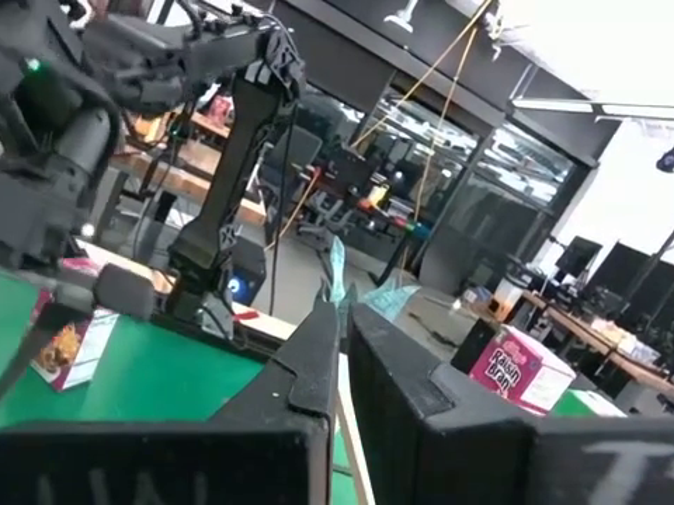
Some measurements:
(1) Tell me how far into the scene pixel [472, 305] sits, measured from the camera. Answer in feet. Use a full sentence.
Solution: The z-distance from the camera to pixel [472, 305] is 17.6 feet.
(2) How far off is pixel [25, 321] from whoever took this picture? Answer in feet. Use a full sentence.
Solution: Pixel [25, 321] appears at a camera distance of 1.7 feet.
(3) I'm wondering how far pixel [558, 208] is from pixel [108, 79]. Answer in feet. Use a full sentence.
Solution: The estimated distance from pixel [558, 208] to pixel [108, 79] is 18.7 feet.
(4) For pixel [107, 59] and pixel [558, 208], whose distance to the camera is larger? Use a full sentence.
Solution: Between pixel [107, 59] and pixel [558, 208], the greater distance from the camera belongs to pixel [558, 208].
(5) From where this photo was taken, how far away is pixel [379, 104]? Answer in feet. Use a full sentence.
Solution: The camera sees pixel [379, 104] at a depth of 15.2 feet.
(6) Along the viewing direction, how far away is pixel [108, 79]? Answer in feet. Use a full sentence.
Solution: The picture puts pixel [108, 79] at a depth of 1.0 feet.
